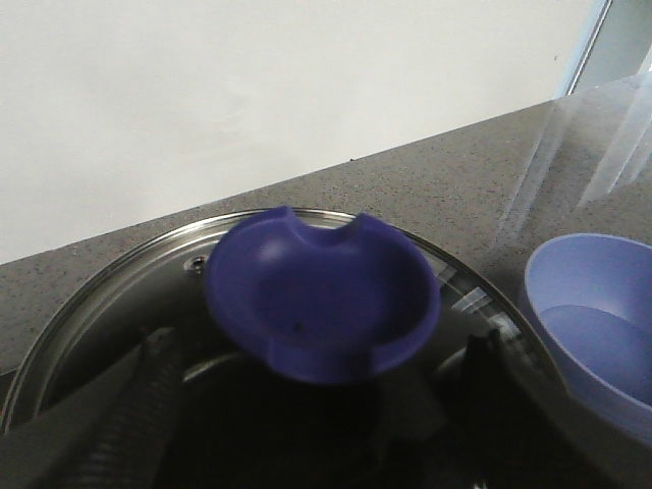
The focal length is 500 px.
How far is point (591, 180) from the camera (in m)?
0.57
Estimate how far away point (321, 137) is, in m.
0.50
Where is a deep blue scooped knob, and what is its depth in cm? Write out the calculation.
Pixel: (320, 295)
Endpoints: (204, 286), (440, 308)
Size in the image = sqrt((440 - 204)**2 + (308 - 286)**2) = 237 px
True size ~ 5.9 cm
Depth = focal length * true size / size in the image = 500 * 5.9 / 237 = 12.4 cm
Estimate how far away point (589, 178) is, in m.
0.57
